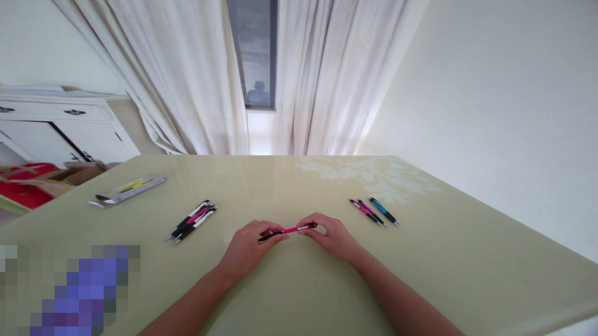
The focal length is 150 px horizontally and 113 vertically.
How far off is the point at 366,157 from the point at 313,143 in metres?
0.845

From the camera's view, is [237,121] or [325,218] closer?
[325,218]

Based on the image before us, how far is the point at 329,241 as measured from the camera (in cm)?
31.4

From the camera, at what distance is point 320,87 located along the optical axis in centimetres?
118.0

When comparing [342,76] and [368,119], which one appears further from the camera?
[368,119]

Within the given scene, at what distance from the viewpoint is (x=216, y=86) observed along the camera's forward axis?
1.050 meters

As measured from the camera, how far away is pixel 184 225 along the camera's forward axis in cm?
38.0

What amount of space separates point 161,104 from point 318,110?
1.214 meters

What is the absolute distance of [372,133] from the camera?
164.1 centimetres

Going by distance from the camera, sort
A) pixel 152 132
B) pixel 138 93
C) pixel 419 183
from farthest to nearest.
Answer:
pixel 152 132 > pixel 138 93 > pixel 419 183

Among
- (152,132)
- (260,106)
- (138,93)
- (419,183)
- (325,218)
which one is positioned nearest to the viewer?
(325,218)

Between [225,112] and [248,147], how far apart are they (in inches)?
20.12

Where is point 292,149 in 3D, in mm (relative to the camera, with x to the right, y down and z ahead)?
(-75, -277, 1623)

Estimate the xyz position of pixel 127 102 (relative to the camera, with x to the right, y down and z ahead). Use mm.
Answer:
(-1069, -541, 889)

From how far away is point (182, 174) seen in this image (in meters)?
1.523

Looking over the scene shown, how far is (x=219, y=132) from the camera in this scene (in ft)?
4.465

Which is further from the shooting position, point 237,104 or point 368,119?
point 368,119

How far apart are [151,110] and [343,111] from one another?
154.7cm

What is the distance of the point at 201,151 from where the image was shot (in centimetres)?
139.6

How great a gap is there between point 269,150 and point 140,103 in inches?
41.49

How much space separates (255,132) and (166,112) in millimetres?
683

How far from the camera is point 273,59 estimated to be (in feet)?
3.854

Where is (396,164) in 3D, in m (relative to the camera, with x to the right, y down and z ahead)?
(0.529, -0.031, 0.819)
